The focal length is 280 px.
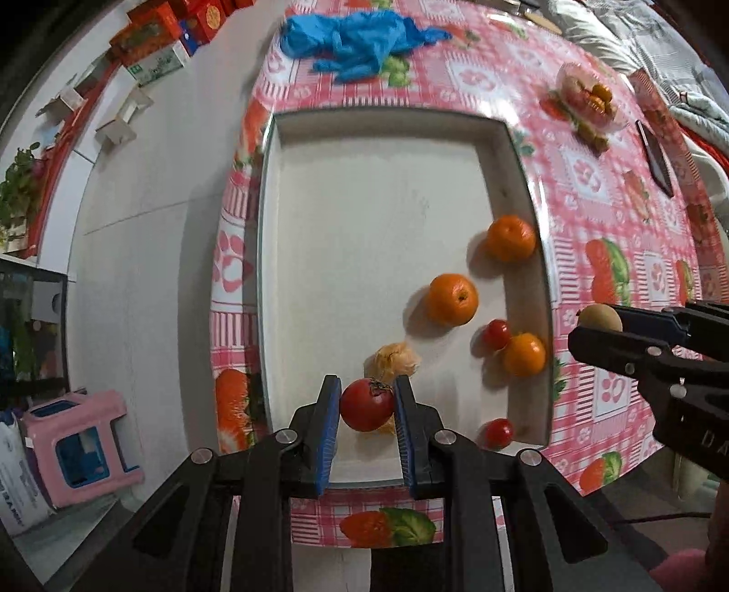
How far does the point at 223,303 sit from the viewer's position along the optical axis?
180 millimetres

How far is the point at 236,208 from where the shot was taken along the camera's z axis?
0.628 ft

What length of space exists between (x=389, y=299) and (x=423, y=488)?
15.3cm

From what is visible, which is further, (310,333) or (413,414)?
(310,333)

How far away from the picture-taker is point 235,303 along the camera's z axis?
0.19 m

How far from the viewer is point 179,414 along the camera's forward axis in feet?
2.34

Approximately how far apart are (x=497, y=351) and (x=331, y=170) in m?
0.20

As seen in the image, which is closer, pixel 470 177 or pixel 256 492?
pixel 256 492

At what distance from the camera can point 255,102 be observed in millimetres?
192

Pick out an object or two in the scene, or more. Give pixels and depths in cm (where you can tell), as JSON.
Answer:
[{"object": "white tray", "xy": [365, 150], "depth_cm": 21.6}, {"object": "pink stool", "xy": [77, 437]}, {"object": "red tomato", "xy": [366, 405], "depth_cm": 10.9}, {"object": "dark phone", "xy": [655, 157]}]

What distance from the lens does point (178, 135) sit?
2.586ft

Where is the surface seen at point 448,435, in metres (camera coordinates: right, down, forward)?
(0.025, 0.038, 0.079)

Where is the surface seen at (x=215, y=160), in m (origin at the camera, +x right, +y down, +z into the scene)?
(-0.535, -0.530, 0.781)

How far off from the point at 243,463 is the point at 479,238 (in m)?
0.22

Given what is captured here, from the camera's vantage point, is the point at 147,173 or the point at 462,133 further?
the point at 147,173

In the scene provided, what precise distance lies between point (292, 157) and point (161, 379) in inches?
34.12

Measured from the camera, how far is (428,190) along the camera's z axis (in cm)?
21.5

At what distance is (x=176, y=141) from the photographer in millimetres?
786
